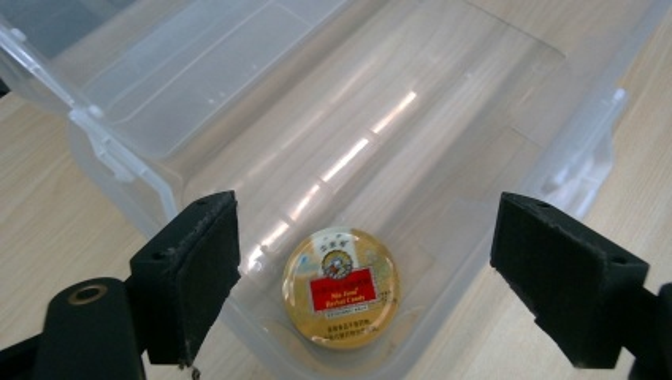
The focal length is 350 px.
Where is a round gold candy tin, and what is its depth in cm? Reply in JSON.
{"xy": [341, 277], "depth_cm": 20.2}
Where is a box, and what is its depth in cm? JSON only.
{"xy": [371, 111], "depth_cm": 27.7}
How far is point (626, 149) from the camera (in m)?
0.258
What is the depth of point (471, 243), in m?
0.235
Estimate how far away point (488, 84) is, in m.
0.283
